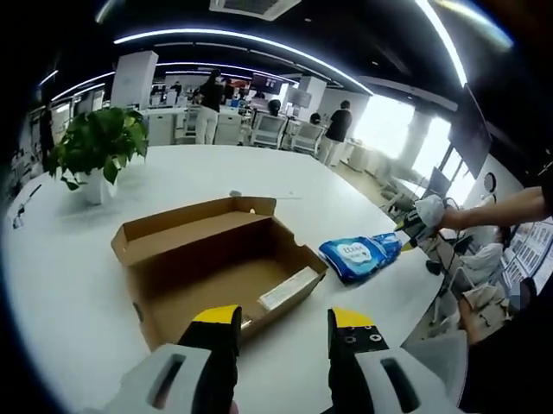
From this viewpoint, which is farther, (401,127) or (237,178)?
(401,127)

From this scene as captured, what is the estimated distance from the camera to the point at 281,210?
56.7 centimetres

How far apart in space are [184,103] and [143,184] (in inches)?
188.96

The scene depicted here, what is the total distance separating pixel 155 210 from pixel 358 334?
1.697 feet

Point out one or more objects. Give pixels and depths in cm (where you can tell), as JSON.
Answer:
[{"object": "white table", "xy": [78, 285]}, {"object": "brown cardboard shoe box", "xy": [216, 267], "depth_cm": 32.9}, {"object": "potted plant", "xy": [99, 151]}]

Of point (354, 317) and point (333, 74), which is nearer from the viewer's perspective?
point (354, 317)

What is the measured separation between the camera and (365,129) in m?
4.17

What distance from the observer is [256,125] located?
7.901 feet

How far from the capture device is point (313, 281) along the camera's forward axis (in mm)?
296

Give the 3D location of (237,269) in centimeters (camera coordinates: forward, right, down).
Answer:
(34.4, -9.4, 9.2)

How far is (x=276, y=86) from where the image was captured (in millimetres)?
2598

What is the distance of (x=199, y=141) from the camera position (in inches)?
90.63

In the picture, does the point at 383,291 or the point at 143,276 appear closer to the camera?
the point at 143,276

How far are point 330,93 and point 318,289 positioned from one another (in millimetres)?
6459

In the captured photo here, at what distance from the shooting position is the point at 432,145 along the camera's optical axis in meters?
2.81

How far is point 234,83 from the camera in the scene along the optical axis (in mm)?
4530

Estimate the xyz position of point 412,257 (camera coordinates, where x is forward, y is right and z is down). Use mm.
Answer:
(568, 494, 134)

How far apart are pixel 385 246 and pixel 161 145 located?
10.582ft
